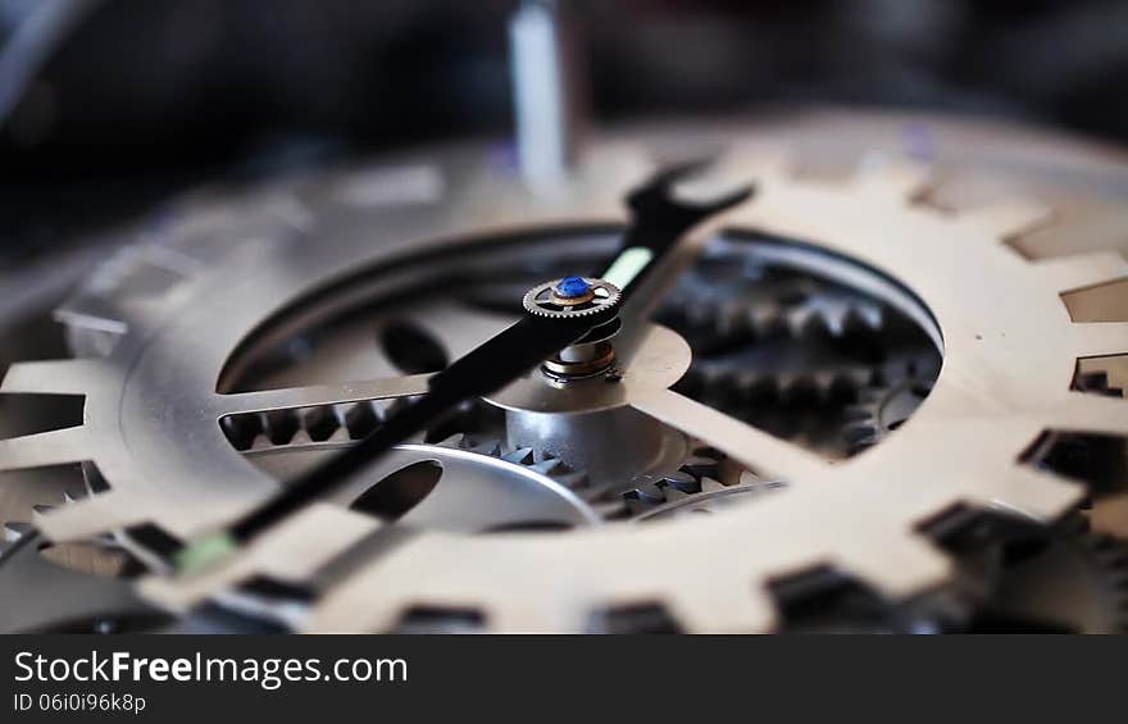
Work out how far the black clock hand at (x=491, y=356) is from the small toothed gear at (x=574, y=305). Answer in cm. Reply in plain English.
I get 0.5 cm.
Work out how far the gear spoke at (x=321, y=395) is from the spot at (x=545, y=17). Answer in cm. Reply in plain English.
I get 2.9 cm.
Work out how far the spot at (x=499, y=505) is from the spot at (x=1072, y=588). Answer in cm. Reply in plain English.
I get 2.3 cm.
Depth reading at the gear spoke at (x=321, y=395)? Answer in cm. Reply in plain English.
About 8.8 cm.
